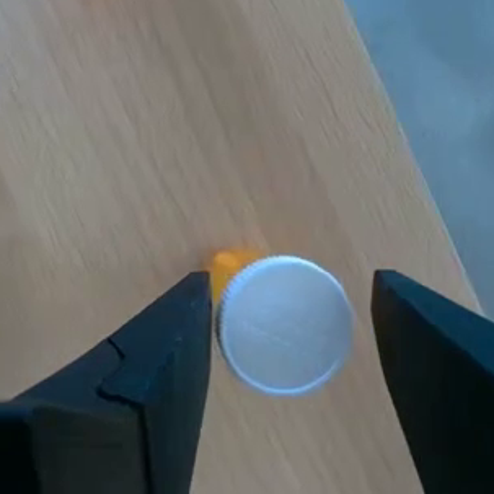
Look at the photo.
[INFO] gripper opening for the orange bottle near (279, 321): 2.6 cm
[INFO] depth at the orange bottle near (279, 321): 9.8 cm
